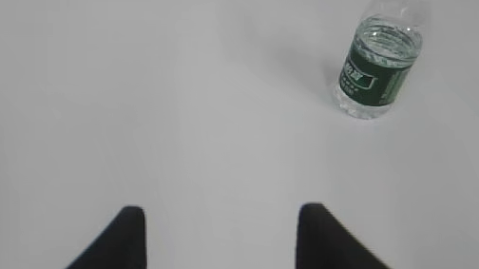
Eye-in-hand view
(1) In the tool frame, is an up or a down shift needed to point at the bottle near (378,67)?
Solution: Down
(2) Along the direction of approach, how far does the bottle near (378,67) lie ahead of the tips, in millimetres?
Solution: 316 millimetres
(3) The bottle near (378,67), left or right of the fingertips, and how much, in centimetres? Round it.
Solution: Right 15 centimetres
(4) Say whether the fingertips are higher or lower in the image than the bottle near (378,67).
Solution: Lower
